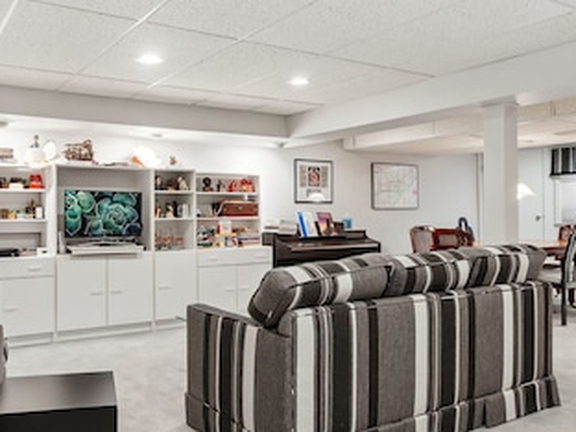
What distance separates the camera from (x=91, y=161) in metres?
5.46

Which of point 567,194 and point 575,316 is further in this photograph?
point 567,194

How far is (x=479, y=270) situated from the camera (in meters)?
2.99

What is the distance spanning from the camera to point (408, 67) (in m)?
4.74

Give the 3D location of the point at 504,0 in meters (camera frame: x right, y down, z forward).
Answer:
(1.16, -1.16, 3.39)

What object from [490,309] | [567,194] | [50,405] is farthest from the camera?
[567,194]

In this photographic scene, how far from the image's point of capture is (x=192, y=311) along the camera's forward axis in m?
2.82

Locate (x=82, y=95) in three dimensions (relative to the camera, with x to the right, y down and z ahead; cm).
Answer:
(-190, -111, 519)

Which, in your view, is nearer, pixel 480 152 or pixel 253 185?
pixel 253 185

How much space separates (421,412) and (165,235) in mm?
4207

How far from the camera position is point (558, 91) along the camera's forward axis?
14.8 ft

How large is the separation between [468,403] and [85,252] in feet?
11.8

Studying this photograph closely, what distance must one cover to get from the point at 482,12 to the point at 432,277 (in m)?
1.71

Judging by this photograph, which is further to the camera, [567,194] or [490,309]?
[567,194]

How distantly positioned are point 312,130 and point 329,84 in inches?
49.6

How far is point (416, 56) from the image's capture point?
14.5 feet

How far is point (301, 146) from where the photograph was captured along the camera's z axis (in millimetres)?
7640

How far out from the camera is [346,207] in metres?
8.30

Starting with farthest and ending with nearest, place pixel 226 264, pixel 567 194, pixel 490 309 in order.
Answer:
pixel 567 194, pixel 226 264, pixel 490 309

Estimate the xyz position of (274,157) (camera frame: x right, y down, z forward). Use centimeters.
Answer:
(-21, -73, 744)

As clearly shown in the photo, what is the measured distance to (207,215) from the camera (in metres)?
6.79

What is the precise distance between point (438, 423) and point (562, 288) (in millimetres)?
3738

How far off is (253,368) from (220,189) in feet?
15.1
